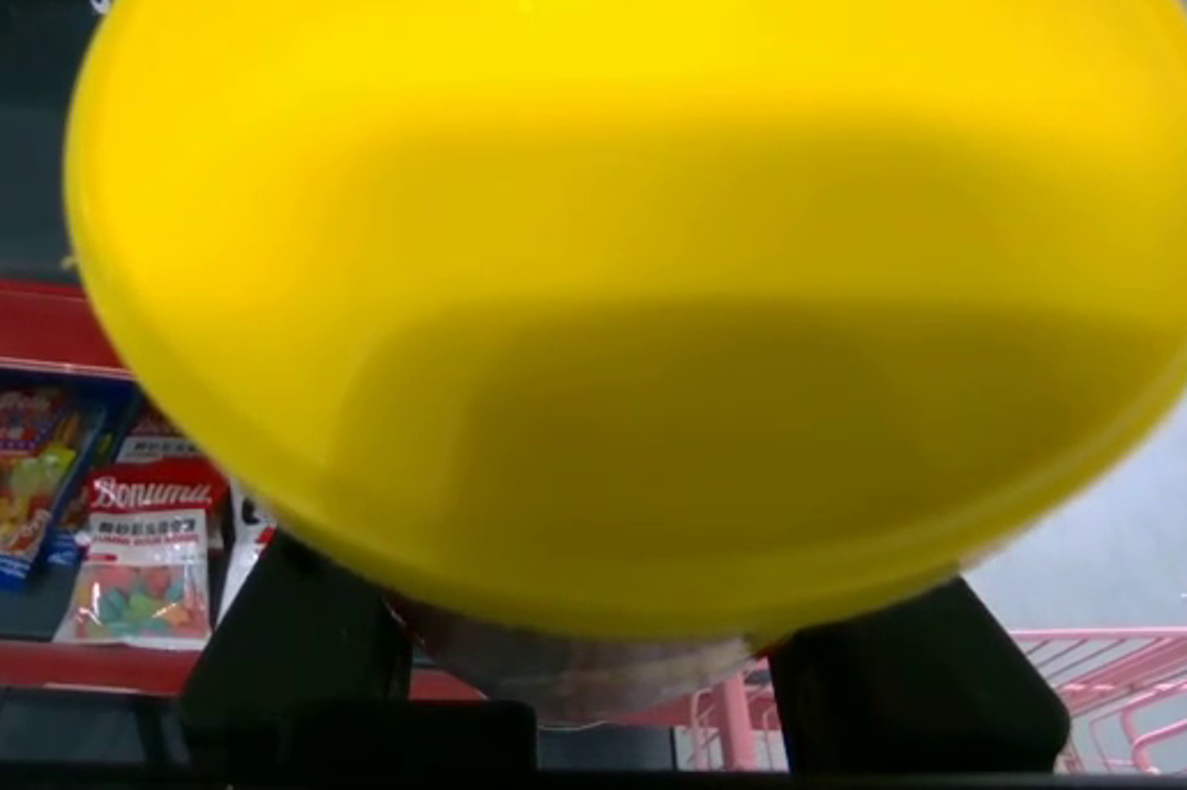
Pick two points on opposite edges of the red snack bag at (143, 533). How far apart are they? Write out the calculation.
Actual span: about 15.8 cm
Edges: (131, 642), (152, 464)
Apparent span = sqrt((152 - 131)^2 + (642 - 464)^2) = 179 px
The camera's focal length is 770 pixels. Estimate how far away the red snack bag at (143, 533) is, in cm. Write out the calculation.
Distance = focal length * actual span / apparent span = 770 * 15.8 / 179 = 68.0 cm
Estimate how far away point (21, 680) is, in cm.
64.4
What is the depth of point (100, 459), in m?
0.728
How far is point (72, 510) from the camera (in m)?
0.698
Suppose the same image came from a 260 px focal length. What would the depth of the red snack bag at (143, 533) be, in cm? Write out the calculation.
Distance = focal length * actual span / apparent span = 260 * 15.8 / 179 = 22.9 cm
